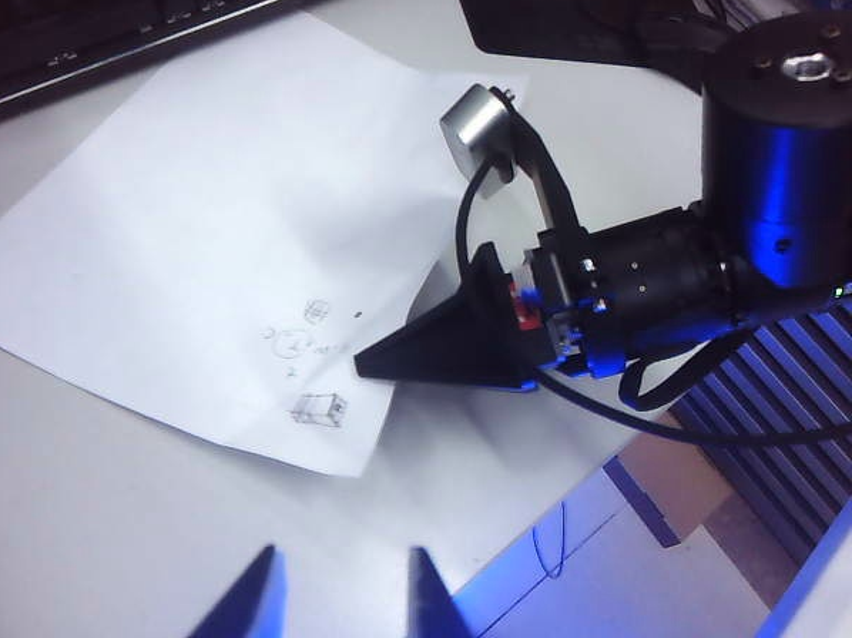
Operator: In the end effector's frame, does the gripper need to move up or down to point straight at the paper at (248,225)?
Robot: Down.
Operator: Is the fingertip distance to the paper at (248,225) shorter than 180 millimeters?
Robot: No.
